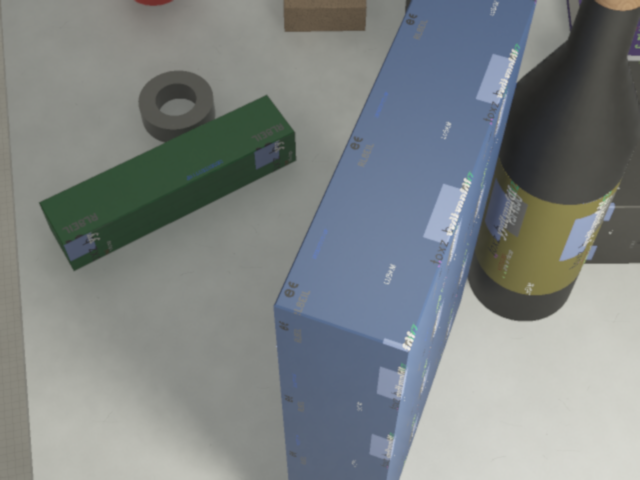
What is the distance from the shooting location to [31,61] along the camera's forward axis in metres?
0.840

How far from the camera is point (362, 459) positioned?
49.4cm

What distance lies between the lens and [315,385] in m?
0.437

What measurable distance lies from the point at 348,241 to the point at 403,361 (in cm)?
5.2

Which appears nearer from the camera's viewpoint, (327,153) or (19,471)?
(327,153)

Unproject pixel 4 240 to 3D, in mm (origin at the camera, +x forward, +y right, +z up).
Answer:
(1647, -509, -1)

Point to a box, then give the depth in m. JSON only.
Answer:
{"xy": [169, 181], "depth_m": 0.732}

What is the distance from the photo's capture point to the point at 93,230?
2.334 feet

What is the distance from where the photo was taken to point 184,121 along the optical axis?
0.783m

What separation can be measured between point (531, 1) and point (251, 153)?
318mm

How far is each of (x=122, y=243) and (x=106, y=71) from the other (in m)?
0.170

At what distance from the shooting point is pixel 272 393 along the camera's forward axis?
68.8 centimetres

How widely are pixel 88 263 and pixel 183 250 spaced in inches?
2.71

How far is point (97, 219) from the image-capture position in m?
0.716

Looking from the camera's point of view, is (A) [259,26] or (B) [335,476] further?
(A) [259,26]

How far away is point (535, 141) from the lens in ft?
1.833

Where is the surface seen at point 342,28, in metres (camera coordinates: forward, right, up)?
(0.852, 0.019, 0.176)

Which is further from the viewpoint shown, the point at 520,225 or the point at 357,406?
the point at 520,225
